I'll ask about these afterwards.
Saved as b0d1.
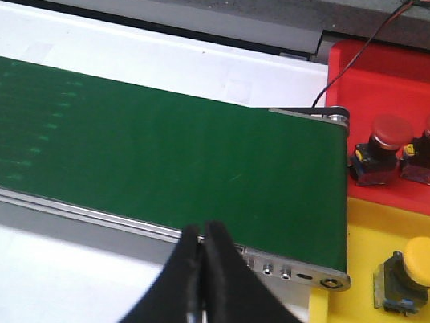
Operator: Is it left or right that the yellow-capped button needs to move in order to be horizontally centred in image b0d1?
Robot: left
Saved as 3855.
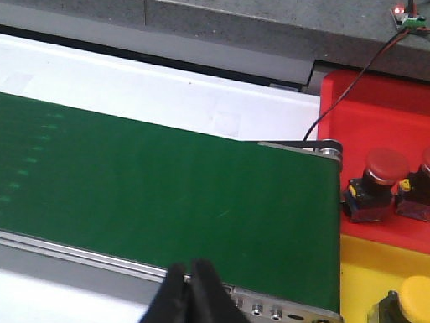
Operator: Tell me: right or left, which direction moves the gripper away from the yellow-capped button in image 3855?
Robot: left
